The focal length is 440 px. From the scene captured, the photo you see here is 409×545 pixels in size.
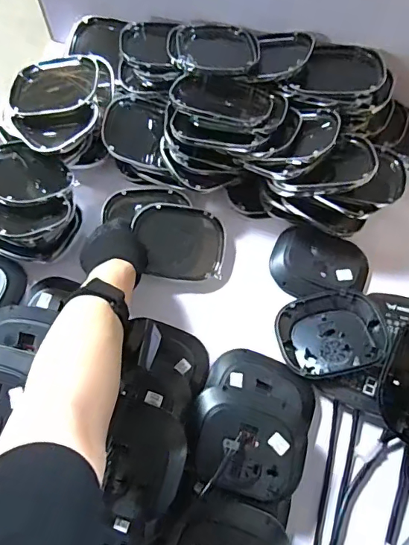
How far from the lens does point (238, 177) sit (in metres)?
0.656

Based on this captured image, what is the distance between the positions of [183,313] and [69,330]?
0.889 feet

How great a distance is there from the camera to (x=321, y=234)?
67.1 centimetres

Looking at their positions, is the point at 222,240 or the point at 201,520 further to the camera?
the point at 222,240

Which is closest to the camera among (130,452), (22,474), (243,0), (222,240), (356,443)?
(22,474)

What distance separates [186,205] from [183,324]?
0.596 ft

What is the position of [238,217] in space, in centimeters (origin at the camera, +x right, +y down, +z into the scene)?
(5.3, -9.1, 70.6)

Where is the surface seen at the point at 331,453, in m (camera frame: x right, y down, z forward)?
(0.161, 0.230, 0.590)

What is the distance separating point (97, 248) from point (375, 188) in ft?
1.335

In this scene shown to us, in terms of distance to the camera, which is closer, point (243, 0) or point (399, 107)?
point (399, 107)

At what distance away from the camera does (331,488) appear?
1.889 feet

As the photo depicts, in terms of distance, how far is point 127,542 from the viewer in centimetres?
48.7

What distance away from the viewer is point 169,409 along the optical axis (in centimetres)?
53.3

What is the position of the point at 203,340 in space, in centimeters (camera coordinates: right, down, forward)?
(-0.3, 9.5, 63.2)

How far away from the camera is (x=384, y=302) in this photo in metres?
0.659

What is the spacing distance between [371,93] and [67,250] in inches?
19.44

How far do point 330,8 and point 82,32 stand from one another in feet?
1.523

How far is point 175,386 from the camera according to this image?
55.9 centimetres

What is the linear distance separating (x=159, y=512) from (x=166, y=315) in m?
0.253

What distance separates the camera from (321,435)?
1.961ft

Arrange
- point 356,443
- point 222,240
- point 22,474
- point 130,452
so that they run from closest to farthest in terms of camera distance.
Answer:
1. point 22,474
2. point 130,452
3. point 356,443
4. point 222,240

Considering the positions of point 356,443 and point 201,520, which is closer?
point 201,520

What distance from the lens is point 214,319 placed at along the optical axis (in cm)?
64.6
